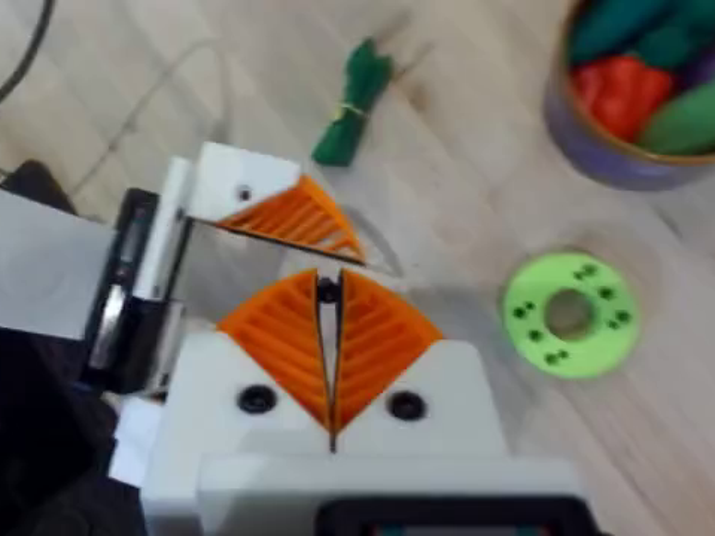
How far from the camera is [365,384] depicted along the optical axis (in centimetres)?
15.1

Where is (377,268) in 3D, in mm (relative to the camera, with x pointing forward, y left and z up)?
(435, -15, -1)

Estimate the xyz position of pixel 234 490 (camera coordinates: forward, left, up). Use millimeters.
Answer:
(104, 24, -43)

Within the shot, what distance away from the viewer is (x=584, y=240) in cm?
41.9

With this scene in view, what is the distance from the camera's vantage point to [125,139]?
46.5 cm

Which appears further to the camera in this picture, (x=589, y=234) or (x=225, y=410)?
(x=589, y=234)

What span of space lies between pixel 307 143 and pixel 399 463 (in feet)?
1.201

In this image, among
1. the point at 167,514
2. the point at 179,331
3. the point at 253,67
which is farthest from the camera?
the point at 253,67

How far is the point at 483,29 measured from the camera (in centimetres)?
43.4

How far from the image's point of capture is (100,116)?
46.8cm

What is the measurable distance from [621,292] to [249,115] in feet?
1.039

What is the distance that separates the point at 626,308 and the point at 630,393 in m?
0.066

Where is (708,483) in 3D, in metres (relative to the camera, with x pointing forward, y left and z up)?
(0.403, -0.245, -0.151)

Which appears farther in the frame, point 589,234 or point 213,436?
point 589,234

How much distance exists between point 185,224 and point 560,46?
0.244 meters

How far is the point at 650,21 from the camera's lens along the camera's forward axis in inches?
13.72

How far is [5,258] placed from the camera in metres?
0.213

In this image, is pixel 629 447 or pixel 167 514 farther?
pixel 629 447

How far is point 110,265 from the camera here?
0.824 ft

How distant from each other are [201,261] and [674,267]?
0.362 m

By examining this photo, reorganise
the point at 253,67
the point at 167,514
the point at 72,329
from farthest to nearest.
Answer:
the point at 253,67
the point at 72,329
the point at 167,514

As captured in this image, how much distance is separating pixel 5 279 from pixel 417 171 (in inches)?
11.95

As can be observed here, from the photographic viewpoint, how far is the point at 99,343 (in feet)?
0.811
